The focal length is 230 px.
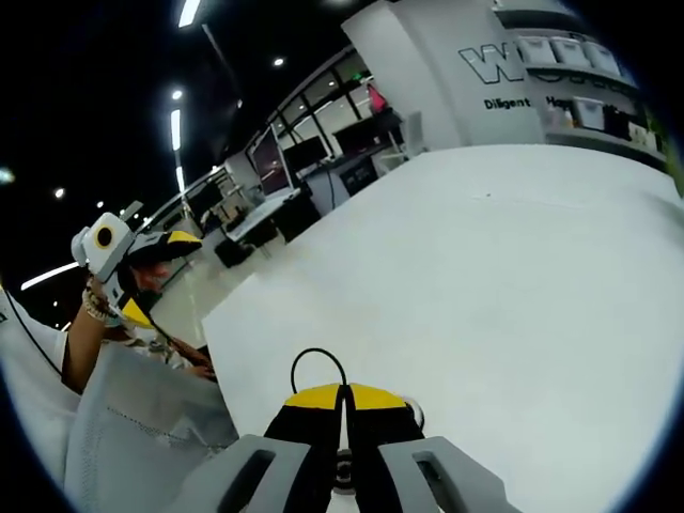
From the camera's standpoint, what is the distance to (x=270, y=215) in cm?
64.1

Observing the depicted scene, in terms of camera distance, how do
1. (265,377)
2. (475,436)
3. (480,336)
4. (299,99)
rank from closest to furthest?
(475,436) → (480,336) → (265,377) → (299,99)

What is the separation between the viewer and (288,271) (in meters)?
0.49

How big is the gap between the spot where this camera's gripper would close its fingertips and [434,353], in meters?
0.11

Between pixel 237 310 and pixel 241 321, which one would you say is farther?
pixel 237 310

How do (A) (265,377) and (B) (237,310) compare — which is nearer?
(A) (265,377)

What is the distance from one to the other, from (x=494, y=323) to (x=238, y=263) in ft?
12.15

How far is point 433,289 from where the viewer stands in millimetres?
270

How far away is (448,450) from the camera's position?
0.147 ft

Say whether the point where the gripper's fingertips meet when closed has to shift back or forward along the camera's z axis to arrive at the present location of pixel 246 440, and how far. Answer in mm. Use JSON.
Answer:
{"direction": "back", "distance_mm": 77}

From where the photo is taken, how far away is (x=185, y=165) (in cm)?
339.6

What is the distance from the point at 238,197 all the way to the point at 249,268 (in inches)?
71.76

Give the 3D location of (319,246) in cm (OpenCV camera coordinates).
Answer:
(-6.2, -5.6, 53.2)

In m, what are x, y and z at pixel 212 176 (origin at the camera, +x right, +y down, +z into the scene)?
(-3.126, -2.198, 4.336)

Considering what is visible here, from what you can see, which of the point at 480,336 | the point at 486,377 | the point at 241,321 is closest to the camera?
the point at 486,377

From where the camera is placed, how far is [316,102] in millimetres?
3200

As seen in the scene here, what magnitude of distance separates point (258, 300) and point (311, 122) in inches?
168.40

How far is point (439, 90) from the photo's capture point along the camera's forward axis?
4.463 ft

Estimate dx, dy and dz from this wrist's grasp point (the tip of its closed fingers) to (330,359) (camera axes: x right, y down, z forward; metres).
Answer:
(-0.021, 0.042, 0.123)

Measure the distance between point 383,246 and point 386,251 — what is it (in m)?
0.02

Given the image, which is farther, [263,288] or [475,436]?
[263,288]

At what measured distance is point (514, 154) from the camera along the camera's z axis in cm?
54.1

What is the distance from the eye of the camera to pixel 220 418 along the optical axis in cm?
23.5

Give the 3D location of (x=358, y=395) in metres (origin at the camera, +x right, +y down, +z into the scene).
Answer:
(0.006, 0.056, 0.090)

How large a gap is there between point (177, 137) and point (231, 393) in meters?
3.79

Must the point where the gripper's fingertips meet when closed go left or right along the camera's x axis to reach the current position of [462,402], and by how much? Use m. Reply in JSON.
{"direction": "right", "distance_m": 0.094}

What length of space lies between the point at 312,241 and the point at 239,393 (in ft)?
1.36
